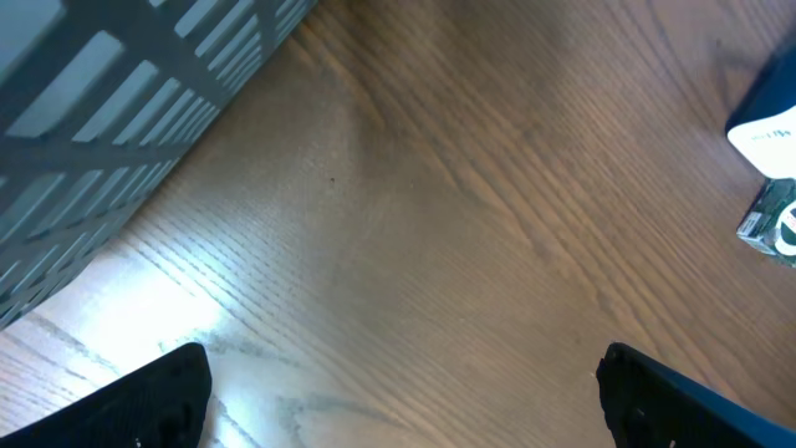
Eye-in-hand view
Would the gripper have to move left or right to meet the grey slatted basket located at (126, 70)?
My answer: left.
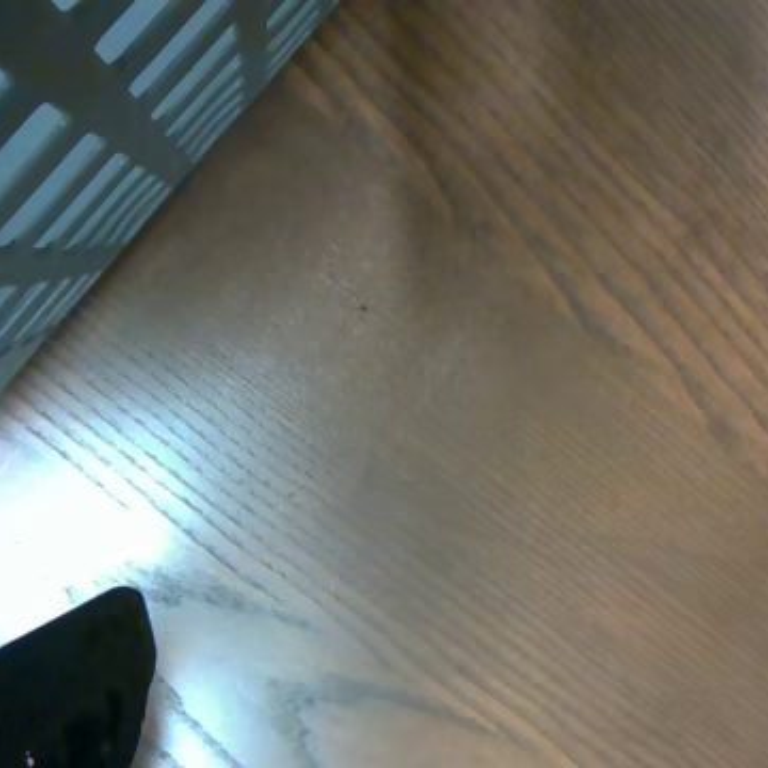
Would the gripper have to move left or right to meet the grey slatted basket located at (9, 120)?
My answer: left.
